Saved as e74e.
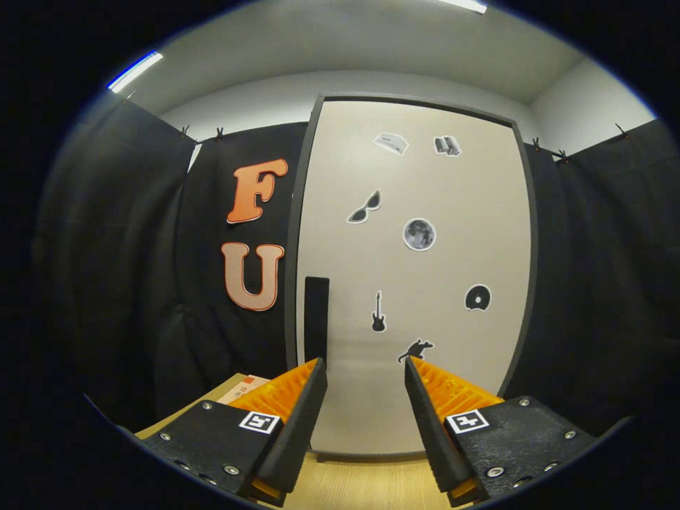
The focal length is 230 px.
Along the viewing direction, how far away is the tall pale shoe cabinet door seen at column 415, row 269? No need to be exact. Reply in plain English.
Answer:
The tall pale shoe cabinet door seen at column 415, row 269 sits 28 centimetres from the camera.
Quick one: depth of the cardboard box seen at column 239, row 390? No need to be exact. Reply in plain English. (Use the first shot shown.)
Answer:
In camera coordinates, the cardboard box seen at column 239, row 390 has a depth of 47 centimetres.
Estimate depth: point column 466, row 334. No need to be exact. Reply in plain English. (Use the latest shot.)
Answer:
Point column 466, row 334 appears at a camera distance of 26 centimetres.
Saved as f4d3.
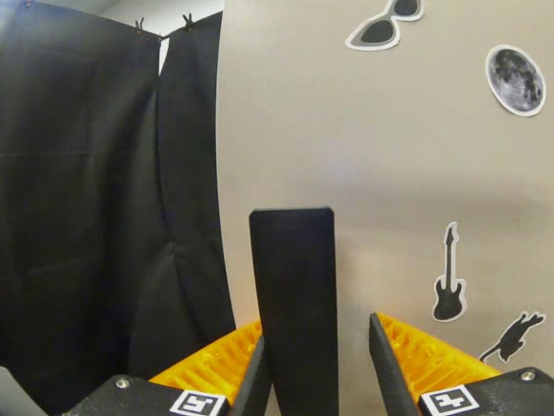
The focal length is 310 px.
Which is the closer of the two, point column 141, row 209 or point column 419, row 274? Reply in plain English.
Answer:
Of point column 141, row 209 and point column 419, row 274, the lower depth value goes to point column 419, row 274.
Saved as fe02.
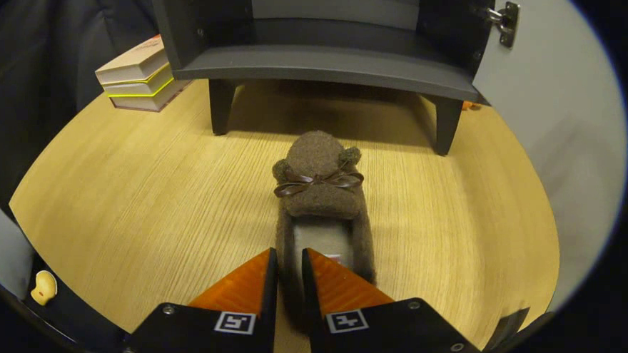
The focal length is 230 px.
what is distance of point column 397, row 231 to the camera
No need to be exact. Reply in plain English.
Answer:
The photo places point column 397, row 231 at a depth of 17 centimetres.
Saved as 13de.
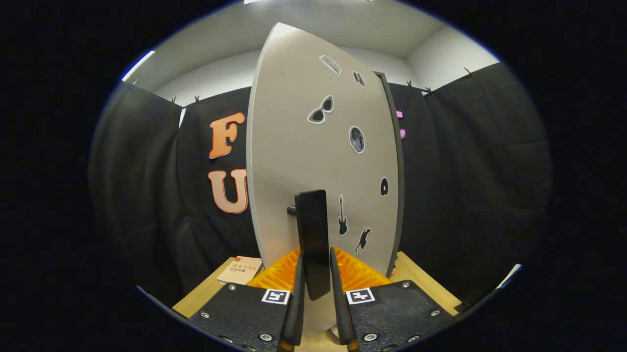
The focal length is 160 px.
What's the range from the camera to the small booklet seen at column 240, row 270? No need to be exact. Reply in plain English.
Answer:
The z-distance from the camera to the small booklet seen at column 240, row 270 is 50 centimetres.
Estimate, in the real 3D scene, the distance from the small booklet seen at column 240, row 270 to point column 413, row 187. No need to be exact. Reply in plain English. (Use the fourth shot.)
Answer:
Taking depth into account, the small booklet seen at column 240, row 270 and point column 413, row 187 are 94 centimetres apart.
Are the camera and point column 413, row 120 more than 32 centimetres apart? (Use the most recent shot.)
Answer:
yes
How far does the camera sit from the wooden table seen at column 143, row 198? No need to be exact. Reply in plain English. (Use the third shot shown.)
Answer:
The camera is separated from the wooden table seen at column 143, row 198 by 18 centimetres.
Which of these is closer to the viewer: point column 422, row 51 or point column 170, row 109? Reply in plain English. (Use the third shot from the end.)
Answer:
Comparing point column 422, row 51 with point column 170, row 109, the nearer to the camera is point column 422, row 51.
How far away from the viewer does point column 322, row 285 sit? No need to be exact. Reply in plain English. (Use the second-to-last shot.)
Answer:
The camera is separated from point column 322, row 285 by 10 centimetres.
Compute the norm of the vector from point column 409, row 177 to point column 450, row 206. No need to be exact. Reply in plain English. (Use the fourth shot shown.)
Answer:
As the crow flies, point column 409, row 177 to point column 450, row 206 is 38 centimetres.
